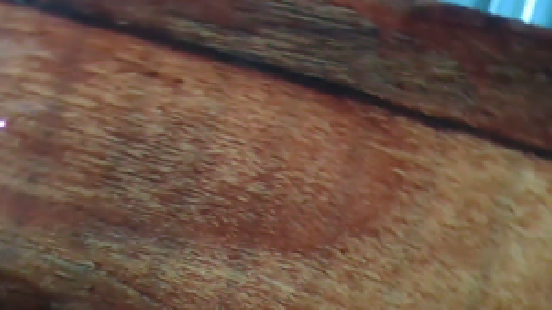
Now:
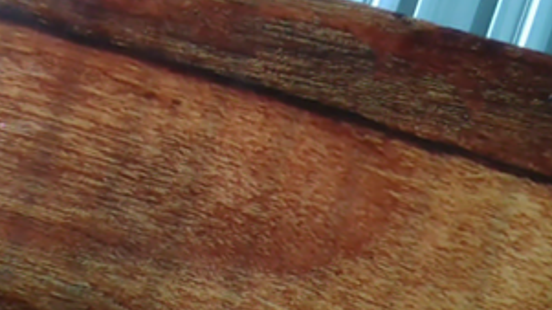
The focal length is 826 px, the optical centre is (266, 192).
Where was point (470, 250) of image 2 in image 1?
[477, 228]
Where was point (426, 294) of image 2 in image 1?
[432, 272]
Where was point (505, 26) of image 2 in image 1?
[507, 2]
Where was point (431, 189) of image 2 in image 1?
[437, 166]
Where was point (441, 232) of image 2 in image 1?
[447, 209]
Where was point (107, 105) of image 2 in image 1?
[109, 84]
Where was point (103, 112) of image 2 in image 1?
[106, 91]
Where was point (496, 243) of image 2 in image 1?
[502, 220]
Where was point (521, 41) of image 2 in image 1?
[525, 16]
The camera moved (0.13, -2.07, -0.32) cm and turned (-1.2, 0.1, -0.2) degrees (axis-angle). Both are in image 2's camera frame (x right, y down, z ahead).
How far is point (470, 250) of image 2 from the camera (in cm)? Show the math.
Match in image 1: (477, 228)
Lens distortion: small
With the camera's turn undone = (477, 228) rotated by (1.2, -0.1, 0.2) degrees = (475, 211)
Disparity in y = 211 − 250 = -39 px
Pixels from centre = 211 − 192 = 19 px
Depth = (focal length × move down − pixels from centre × move ahead) ÷ disparity = (826 × (-2.07) − 19 × (-0.32)) ÷ (-39) = (-1709.82 − (-6.08)) ÷ (-39) = -1703.74 ÷ (-39) = 43.7 cm
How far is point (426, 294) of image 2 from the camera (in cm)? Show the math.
Match in image 1: (432, 272)
Lens distortion: small
With the camera's turn undone = (432, 272) rotated by (1.2, -0.1, 0.2) degrees = (430, 255)
Disparity in y = 255 − 294 = -39 px
Pixels from centre = 255 − 192 = 63 px
Depth = (focal length × move down − pixels from centre × move ahead) ÷ disparity = (826 × (-2.07) − 63 × (-0.32)) ÷ (-39) = (-1709.82 − (-20.16)) ÷ (-39) = -1689.66 ÷ (-39) = 43.3 cm
